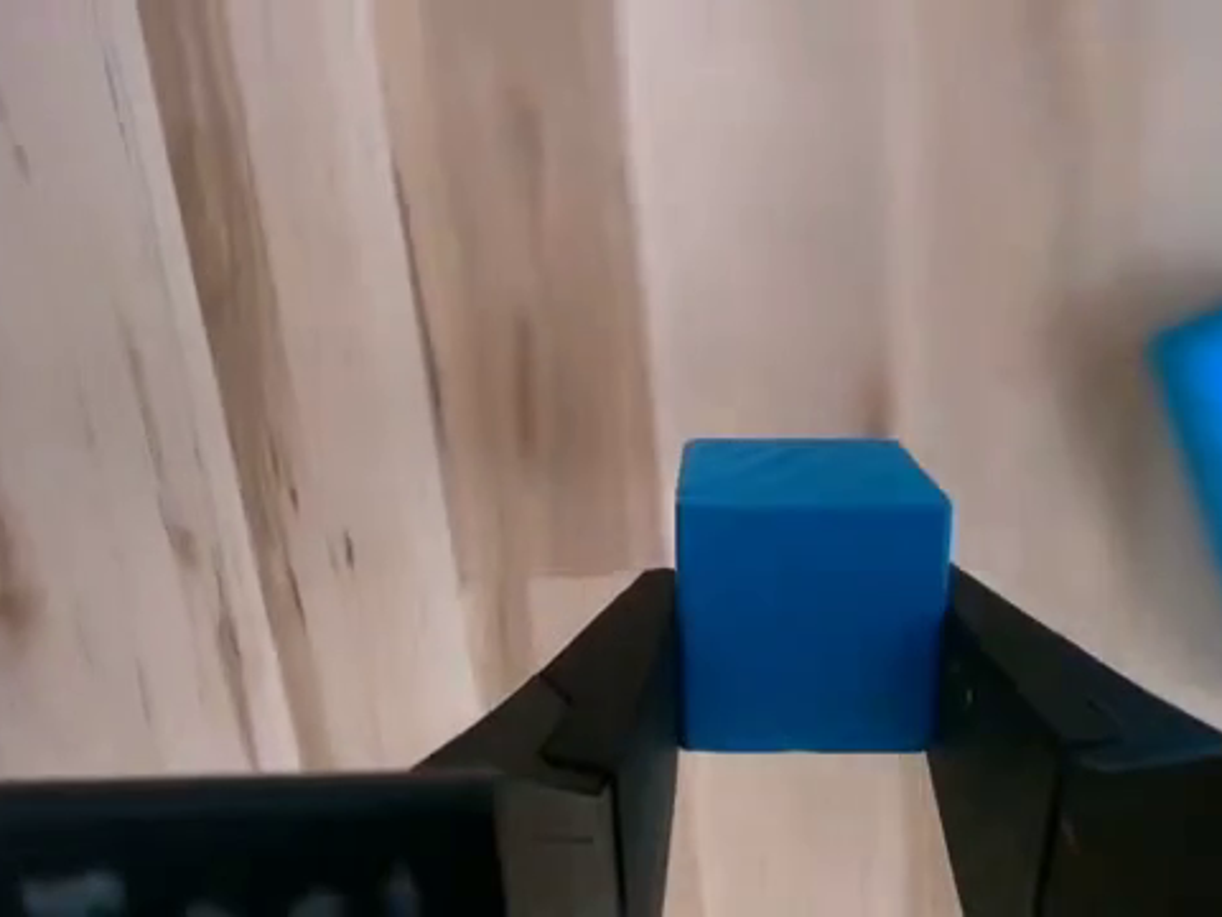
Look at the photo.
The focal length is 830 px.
- Before the grasp: does the blue cube at (810, 513) fit within a 2 in grip aperture?
A: No
B: Yes
- B: Yes
- From the camera, how far is the blue cube at (810, 513)?
A: 3 in
B: 6 in
- A: 3 in
